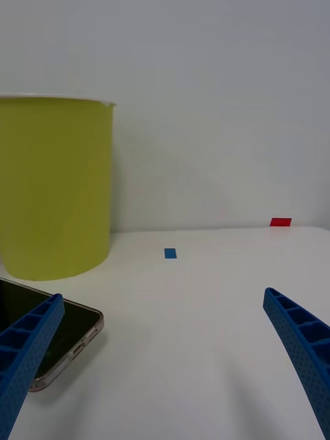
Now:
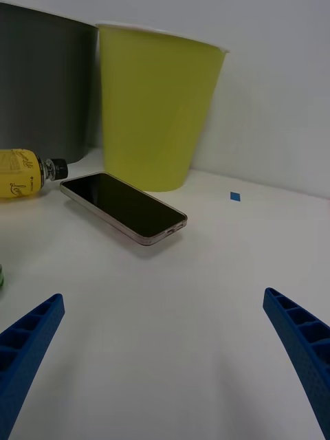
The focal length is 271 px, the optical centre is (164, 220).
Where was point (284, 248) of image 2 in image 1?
[238, 309]
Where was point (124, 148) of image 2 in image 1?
[17, 234]
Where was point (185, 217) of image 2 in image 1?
[99, 316]
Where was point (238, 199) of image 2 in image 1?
[175, 256]
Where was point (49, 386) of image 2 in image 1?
out of view
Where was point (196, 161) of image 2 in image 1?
[121, 222]
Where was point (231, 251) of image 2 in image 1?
[174, 338]
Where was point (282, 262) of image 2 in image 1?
[239, 333]
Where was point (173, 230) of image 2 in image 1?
[84, 344]
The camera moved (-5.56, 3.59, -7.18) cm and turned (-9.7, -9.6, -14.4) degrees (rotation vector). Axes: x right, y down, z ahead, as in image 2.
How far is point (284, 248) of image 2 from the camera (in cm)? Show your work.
Same point in image 1: (238, 309)
Lens distortion: small
With the camera's turn undone = (238, 309) rotated by (9.7, 9.6, 14.4) degrees = (265, 285)
Parallax in y = 285 - 248 = 37 px
Pixels from centre = 285 - 220 = 65 px
Depth = (focal length * move down - pixels from centre * move ahead) / parallax = (271 * 3.59 - 65 * (-7.18)) / 37 = (972.89 - (-466.7)) / 37 = 1439.59 / 37 = 38.9 cm
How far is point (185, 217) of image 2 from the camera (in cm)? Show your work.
Same point in image 1: (99, 316)
Lens distortion: small
With the camera's turn undone = (99, 316) rotated by (9.7, 9.6, 14.4) degrees = (132, 253)
Parallax in x = 132 - 185 = -53 px
Pixels from centre = 132 - 164 = -32 px
Depth = (focal length * move right - pixels from centre * move ahead) / parallax = (271 * (-5.56) - (-32) * (-7.18)) / (-53) = (-1506.76 - 229.76) / (-53) = -1736.52 / (-53) = 32.8 cm
